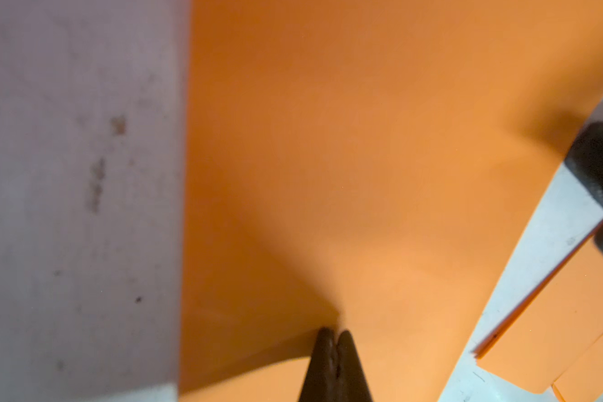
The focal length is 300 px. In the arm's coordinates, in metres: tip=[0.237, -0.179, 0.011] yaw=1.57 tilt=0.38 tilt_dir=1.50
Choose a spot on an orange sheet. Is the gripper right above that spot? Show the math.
Orange sheet: at (412, 46)
Spot straight below the gripper: (329, 344)
Offset right in the picture: about 0.017 m
Offset up in the picture: about 0.083 m
Picture right, in the arm's axes = (cos(yaw), sin(yaw)) = (cos(1.57), sin(1.57)) = (0.001, 1.000)
Picture up, in the arm's axes = (-sin(yaw), cos(yaw)) = (-1.000, 0.001)
Move = offset right * picture right + offset up * picture up = 0.017 * (0.001, 1.000) + 0.083 * (-1.000, 0.001) = (-0.083, 0.017) m
Goal = tip + move = (0.237, -0.179) + (-0.083, 0.017) = (0.154, -0.162) m
Distance to move = sqrt((-0.083)^2 + 0.017^2) = 0.085 m
Lined up (within 0.02 m)? 0.085 >= 0.02, so no
